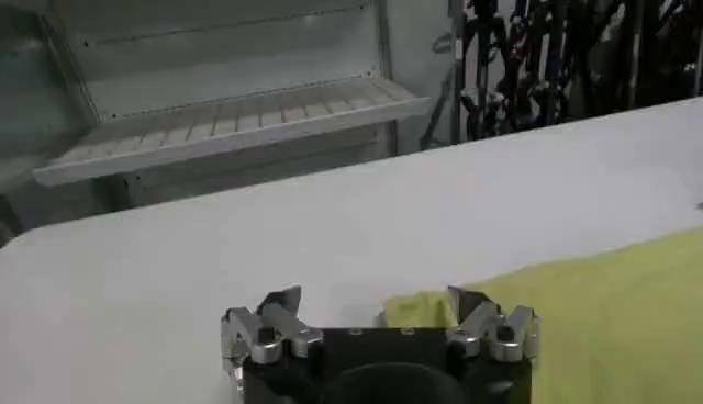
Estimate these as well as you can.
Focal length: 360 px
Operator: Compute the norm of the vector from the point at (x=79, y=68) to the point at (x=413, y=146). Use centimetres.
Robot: approximately 106.8 cm
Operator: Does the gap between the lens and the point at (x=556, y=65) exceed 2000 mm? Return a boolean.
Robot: false
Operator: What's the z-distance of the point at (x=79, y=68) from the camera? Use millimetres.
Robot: approximately 994 mm
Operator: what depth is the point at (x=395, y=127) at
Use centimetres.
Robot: approximately 124.4 cm
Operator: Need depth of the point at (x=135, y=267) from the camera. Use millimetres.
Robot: approximately 310 mm
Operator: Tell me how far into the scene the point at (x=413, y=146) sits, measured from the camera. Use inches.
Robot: approximately 54.1 in
